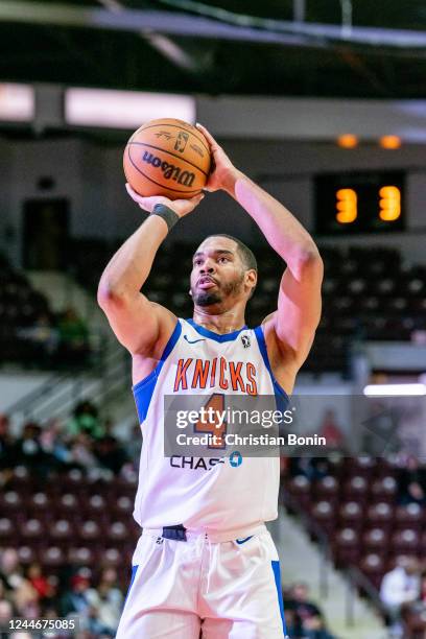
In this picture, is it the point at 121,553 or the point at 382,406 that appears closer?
the point at 382,406

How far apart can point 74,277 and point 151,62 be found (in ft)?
12.5

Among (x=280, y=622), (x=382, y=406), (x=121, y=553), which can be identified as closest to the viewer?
(x=280, y=622)

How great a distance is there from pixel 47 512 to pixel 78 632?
3.91 m

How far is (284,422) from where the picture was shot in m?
3.96

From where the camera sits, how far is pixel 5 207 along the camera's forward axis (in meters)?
20.5

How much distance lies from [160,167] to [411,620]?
21.9 feet

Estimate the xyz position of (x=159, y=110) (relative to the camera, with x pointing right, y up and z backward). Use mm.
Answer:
(-650, 2529, -13914)

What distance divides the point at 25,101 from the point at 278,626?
1121cm

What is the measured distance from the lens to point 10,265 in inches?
766

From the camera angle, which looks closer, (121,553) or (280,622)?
(280,622)

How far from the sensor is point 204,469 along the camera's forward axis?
3641mm

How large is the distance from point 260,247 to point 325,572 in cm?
821

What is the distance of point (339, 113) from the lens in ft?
49.6

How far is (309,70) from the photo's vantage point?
60.3ft

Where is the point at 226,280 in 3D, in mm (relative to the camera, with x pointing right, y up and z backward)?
(43, 130, -3824)

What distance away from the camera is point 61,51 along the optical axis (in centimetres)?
1727

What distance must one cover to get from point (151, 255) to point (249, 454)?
0.71 metres

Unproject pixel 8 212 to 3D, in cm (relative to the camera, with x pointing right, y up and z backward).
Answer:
(-362, 190, -2045)

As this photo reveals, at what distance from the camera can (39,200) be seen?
2038 centimetres

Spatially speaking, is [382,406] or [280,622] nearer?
[280,622]

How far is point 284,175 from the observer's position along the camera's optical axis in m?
20.5

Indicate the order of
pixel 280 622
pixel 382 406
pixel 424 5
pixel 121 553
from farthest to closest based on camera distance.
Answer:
pixel 424 5 → pixel 121 553 → pixel 382 406 → pixel 280 622
